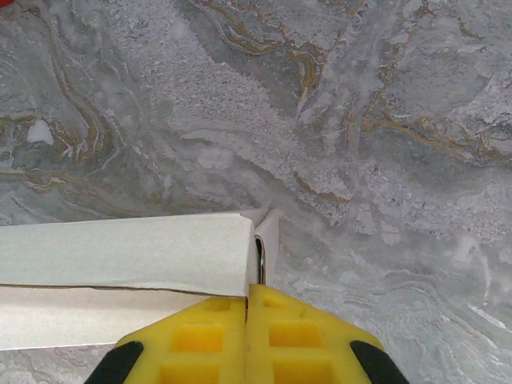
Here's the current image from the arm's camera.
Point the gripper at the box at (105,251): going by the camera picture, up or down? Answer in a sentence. Seen from the hand camera, aiming at the box at (105,251) calls for a shift up.
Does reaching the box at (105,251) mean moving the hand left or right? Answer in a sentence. Relative to the end effector, the box at (105,251) falls on the left.
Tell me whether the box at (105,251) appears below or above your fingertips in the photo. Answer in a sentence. The box at (105,251) appears above the fingertips in the photo.
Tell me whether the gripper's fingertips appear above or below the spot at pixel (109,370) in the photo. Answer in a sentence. In the photo, the gripper's fingertips are above the spot at pixel (109,370).
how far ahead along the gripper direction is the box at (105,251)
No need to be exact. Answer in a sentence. The along-axis distance from the fingertips to the box at (105,251) works out to 11 mm.
